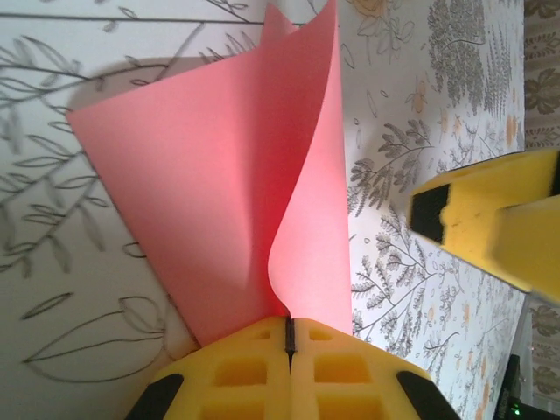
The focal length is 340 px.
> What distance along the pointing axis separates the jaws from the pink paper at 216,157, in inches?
Roughly 0.3 inches ahead of the tips.
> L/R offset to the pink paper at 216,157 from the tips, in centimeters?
Approximately 1.7 centimeters left.
